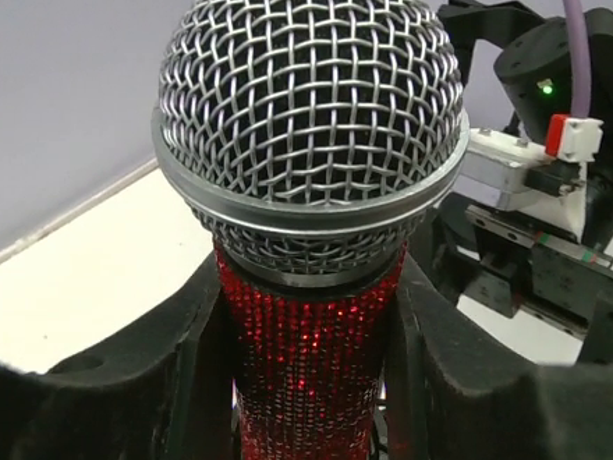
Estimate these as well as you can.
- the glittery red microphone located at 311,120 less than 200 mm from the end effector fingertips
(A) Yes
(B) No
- A
